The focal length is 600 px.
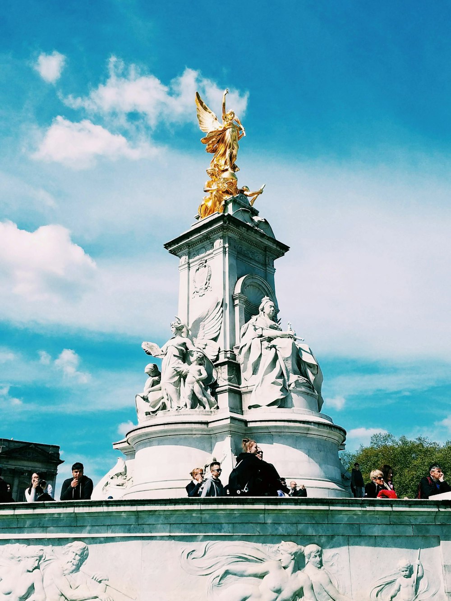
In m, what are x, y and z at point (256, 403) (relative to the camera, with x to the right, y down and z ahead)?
(0.96, 3.19, 18.50)

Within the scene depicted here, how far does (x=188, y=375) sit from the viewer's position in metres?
18.9

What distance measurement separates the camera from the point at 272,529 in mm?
8734

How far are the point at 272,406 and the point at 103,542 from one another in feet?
32.5

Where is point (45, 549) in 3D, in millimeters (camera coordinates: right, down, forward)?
(-2752, 3811, 9133)

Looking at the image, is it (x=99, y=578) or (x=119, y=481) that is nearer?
(x=99, y=578)

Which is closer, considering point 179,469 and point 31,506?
point 31,506

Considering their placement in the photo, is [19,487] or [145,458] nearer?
[145,458]

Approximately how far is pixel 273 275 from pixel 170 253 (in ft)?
13.9

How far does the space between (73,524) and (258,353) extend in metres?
10.8

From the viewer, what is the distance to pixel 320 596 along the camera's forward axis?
837cm

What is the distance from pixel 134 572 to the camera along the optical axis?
340 inches

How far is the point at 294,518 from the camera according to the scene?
879 centimetres

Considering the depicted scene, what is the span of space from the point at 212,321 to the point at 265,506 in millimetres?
12819

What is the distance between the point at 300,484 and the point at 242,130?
1504 centimetres

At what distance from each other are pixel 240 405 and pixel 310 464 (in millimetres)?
2961

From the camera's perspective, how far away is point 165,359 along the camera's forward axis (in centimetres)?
1986

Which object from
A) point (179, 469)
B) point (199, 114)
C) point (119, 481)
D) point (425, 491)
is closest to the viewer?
point (425, 491)

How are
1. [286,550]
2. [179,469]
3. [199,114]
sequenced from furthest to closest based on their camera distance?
[199,114], [179,469], [286,550]

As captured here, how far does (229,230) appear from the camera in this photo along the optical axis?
875 inches

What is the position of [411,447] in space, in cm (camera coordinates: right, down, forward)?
(1644, 1299, 5272)

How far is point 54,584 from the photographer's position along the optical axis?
8781mm

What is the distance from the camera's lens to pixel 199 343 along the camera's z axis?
21234 mm
